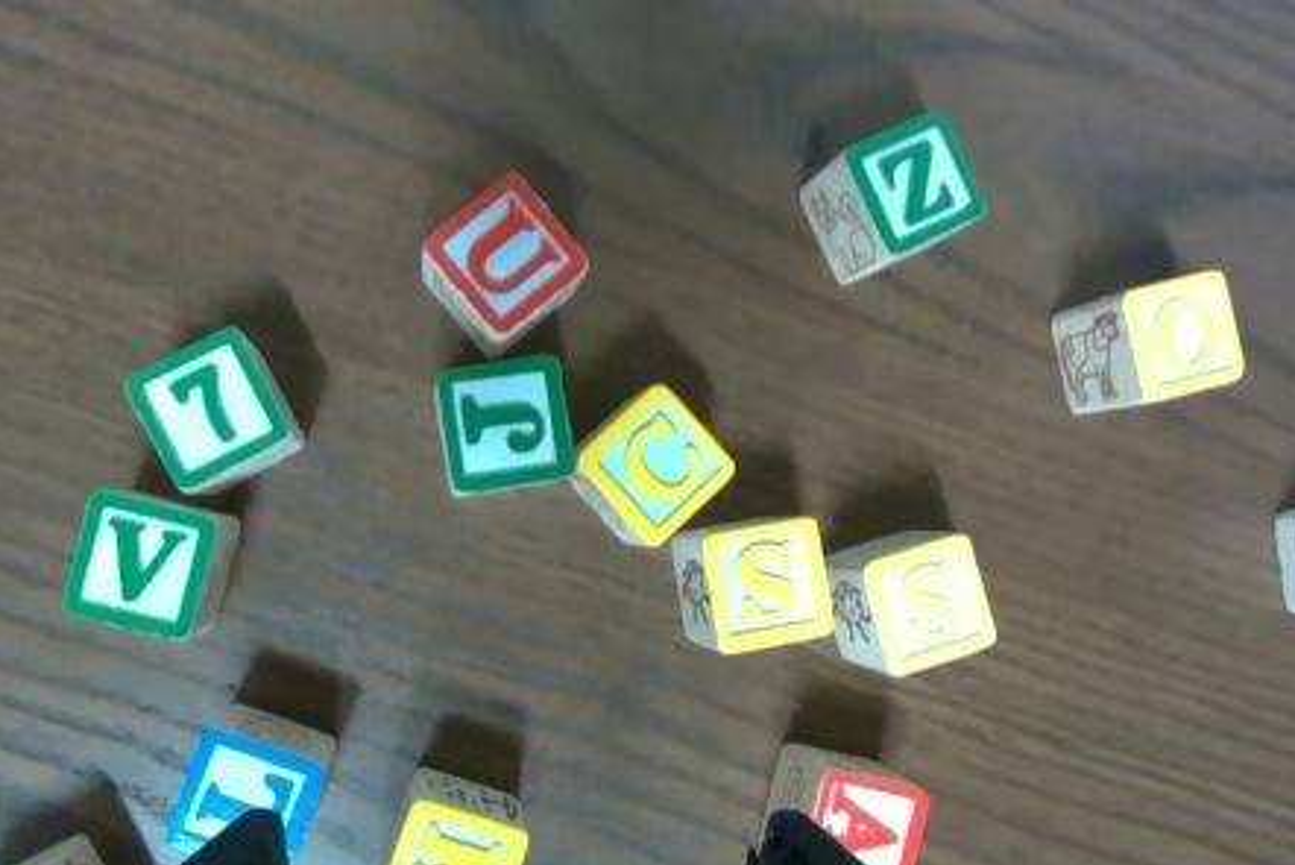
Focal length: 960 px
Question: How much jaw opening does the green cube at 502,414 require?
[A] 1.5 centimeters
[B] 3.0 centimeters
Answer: B

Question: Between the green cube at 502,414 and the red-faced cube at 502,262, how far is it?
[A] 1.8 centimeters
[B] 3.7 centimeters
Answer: B

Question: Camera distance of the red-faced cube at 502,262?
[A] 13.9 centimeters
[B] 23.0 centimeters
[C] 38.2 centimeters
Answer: B

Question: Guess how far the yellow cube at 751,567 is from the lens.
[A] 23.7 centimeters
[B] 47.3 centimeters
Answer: A

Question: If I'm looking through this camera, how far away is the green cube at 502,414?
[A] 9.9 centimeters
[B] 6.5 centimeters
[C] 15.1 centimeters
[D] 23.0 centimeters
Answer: D

